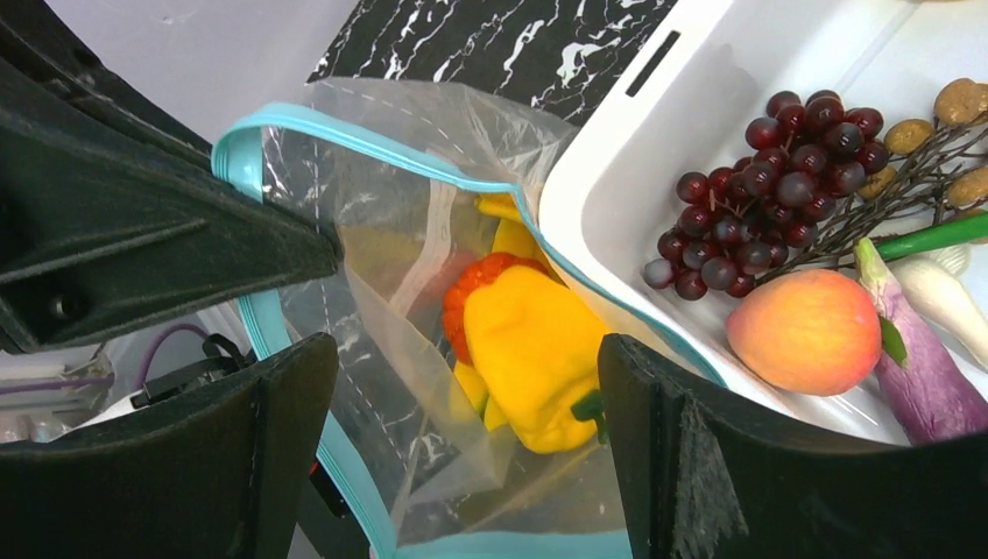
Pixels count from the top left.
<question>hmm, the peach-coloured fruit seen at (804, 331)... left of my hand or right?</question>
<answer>Right.</answer>
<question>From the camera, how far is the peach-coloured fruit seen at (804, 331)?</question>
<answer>About 26.6 cm.</answer>
